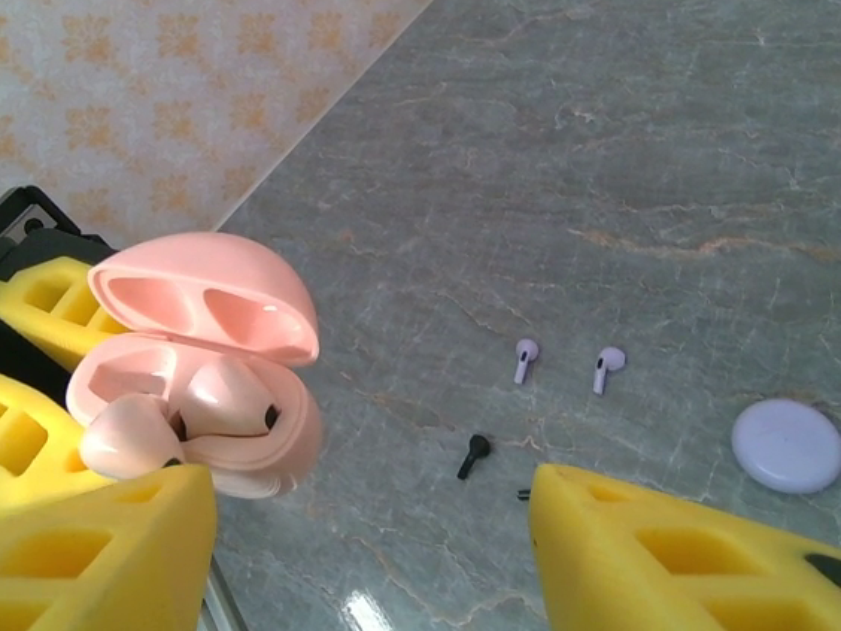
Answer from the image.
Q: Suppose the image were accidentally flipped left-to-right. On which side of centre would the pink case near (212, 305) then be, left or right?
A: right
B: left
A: A
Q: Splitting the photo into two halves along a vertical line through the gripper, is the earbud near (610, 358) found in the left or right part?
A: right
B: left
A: A
